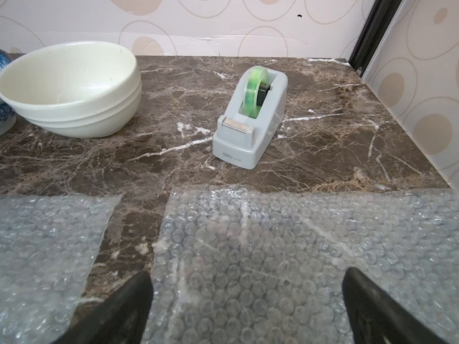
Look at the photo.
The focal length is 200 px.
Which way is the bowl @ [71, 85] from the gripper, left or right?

left

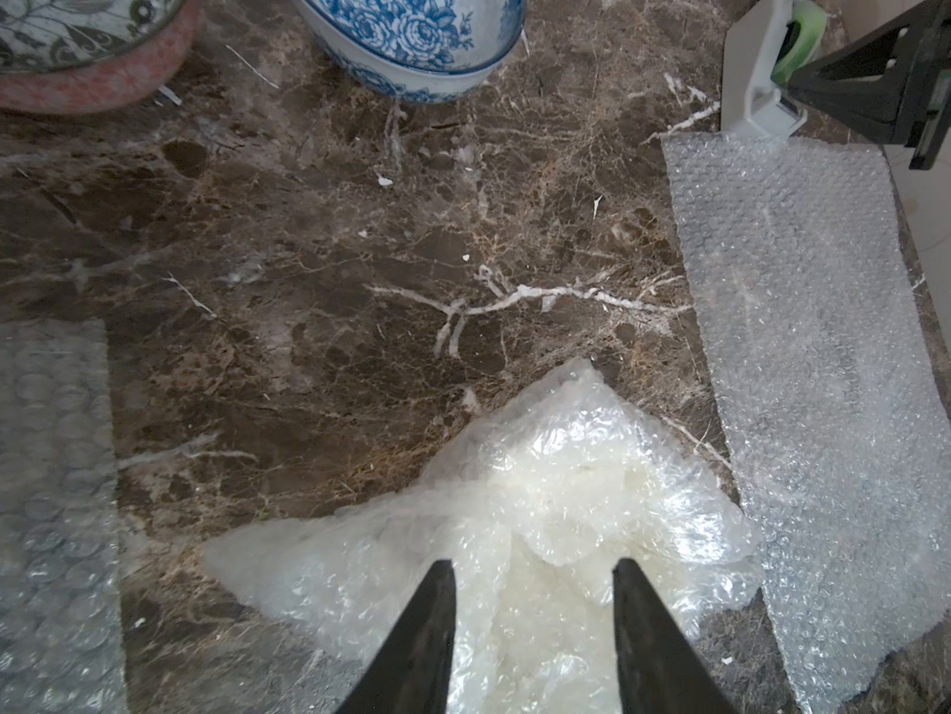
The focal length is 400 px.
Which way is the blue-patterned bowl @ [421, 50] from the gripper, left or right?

left

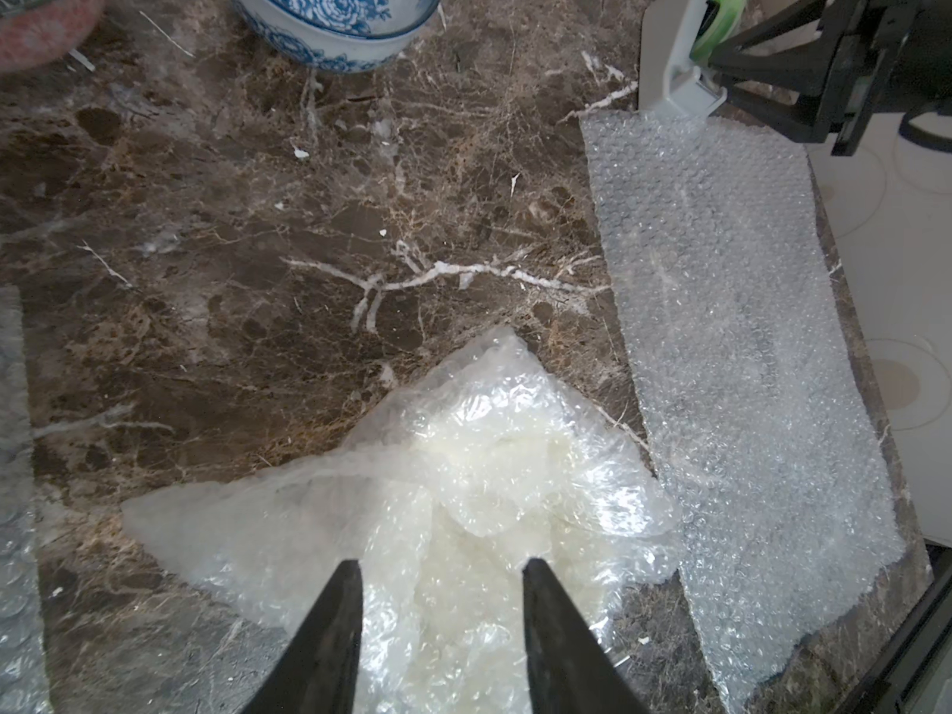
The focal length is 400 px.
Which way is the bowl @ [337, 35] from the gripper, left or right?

left

